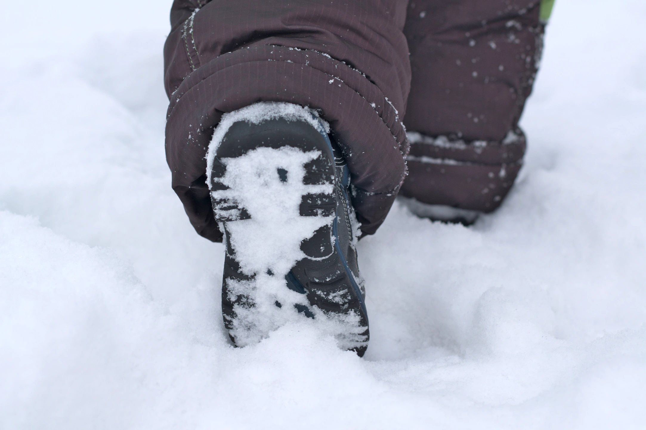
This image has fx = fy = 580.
what is distance of the winter boot located at (285, 227) to the camera
(Unit: cm) No need to be exact. Leave out the unit.
33

For my lab report, what is the width of the black rubber sole located at (318, 247) in cm? No need to be exact. Leave out the unit.
7

How far is the black rubber sole located at (318, 247) from where the picture was taken in cm? No need to be exact. Leave out the unit.
33

To pick up the winter boot located at (285, 227), how wide is it across in cm? No need to be exact. Leave out the unit.
7

